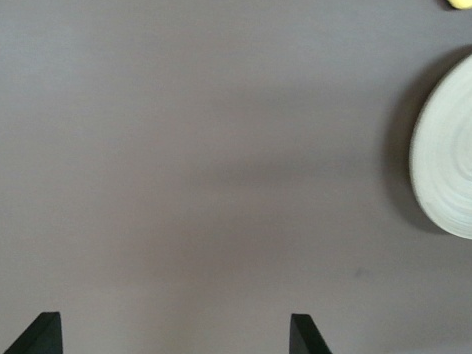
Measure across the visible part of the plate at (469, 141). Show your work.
Real size ≈ 26.7 cm
Edges: (463, 60), (463, 237)
Apparent size = 237 - 60 = 177 px
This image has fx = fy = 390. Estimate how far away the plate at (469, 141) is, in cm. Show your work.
Distance = focal length × real size / apparent size = 390 × 26.7 / 177 = 58.8 cm
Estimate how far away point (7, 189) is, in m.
0.535
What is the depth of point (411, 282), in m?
0.666
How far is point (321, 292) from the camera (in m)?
0.649
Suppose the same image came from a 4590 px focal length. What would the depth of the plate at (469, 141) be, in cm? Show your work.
Distance = focal length × real size / apparent size = 4590 × 26.7 / 177 = 692.4 cm
